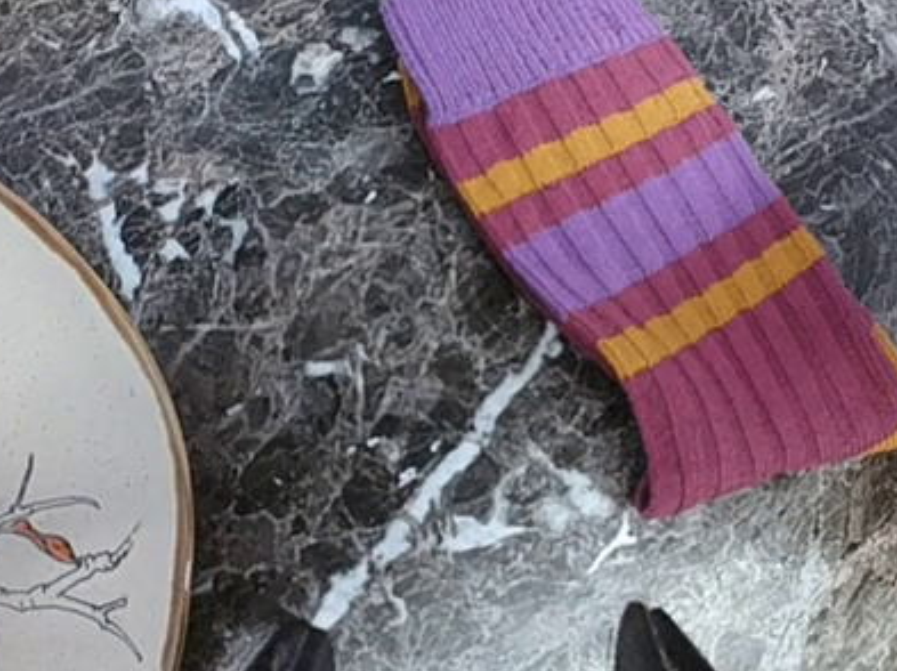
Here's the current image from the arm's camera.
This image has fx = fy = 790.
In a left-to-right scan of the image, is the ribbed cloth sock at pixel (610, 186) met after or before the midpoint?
after
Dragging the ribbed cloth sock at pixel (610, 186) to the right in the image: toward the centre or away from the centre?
away from the centre
